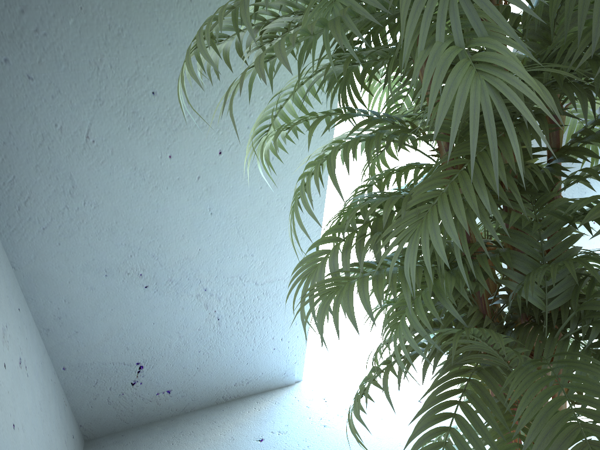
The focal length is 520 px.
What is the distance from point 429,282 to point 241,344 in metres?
1.78

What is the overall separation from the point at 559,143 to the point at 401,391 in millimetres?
1909

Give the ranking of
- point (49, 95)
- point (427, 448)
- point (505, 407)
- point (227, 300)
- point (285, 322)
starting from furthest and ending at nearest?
1. point (285, 322)
2. point (227, 300)
3. point (49, 95)
4. point (505, 407)
5. point (427, 448)

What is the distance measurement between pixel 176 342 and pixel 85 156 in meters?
1.01

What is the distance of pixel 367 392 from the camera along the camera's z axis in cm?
103

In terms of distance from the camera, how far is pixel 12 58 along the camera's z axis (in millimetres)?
1319

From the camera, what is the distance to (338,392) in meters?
2.63

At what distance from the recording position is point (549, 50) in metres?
0.63

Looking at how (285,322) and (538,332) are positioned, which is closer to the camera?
(538,332)

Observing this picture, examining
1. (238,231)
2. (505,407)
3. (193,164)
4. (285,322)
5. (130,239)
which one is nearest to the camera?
(505,407)

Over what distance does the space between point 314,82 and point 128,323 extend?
4.88 feet

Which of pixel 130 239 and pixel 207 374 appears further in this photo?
pixel 207 374

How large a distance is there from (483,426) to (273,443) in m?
1.60

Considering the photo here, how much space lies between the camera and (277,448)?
7.16 ft

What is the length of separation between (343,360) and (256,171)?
1.58 m

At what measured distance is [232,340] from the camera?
94.2 inches

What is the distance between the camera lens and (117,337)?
211 cm

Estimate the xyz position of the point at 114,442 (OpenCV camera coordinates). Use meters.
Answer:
(-0.87, 1.03, 2.45)

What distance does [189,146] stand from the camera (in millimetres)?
1658

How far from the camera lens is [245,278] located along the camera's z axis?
2147 mm

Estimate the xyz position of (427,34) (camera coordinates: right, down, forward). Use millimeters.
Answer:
(152, -227, 620)

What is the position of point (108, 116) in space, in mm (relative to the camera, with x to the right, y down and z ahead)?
(-554, -315, 1504)

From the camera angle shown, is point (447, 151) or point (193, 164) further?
point (193, 164)
